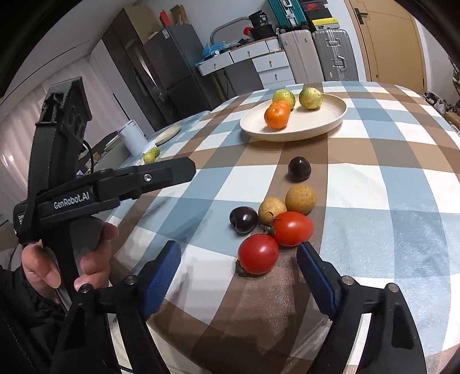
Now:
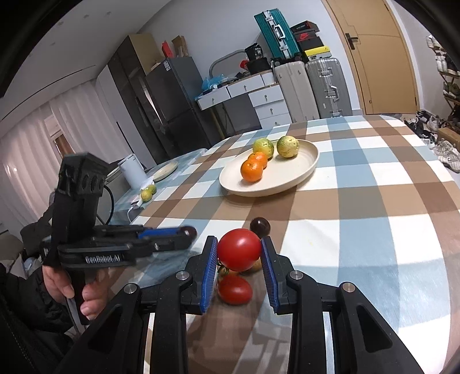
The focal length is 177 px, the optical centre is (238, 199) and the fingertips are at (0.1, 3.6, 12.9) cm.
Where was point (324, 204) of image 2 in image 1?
[360, 151]
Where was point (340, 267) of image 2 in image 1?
[391, 210]
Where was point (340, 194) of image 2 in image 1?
[373, 143]
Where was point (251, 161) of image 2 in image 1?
[276, 107]
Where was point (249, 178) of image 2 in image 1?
[274, 124]
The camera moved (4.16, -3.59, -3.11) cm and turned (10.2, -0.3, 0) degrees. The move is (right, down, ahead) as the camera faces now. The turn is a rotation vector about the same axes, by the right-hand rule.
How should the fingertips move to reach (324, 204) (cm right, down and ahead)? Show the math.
Same point in image 1: (360, 151)
Lens distortion: too large to triangulate
Estimated depth ~ 21.9 cm
Right of the camera ~ 11.6 cm
Down from the camera ~ 0.7 cm
From the fingertips = (right, down, depth) - fingertips = (11.6, 0.7, 21.9) - (0.1, 3.6, 12.9) = (11.5, -2.9, 9.0) cm
Would the fingertips close on that exact spot? no
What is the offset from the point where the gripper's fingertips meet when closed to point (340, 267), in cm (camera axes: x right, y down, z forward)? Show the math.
Same point in image 1: (391, 210)
Lens distortion: too large to triangulate
Estimated depth ~ 14.3 cm
Right of the camera ~ 10.1 cm
Down from the camera ~ 6.7 cm
From the fingertips = (right, down, depth) - fingertips = (10.1, 6.7, 14.3) - (0.1, 3.6, 12.9) = (10.0, 3.1, 1.4) cm
Would the fingertips close on that exact spot? no
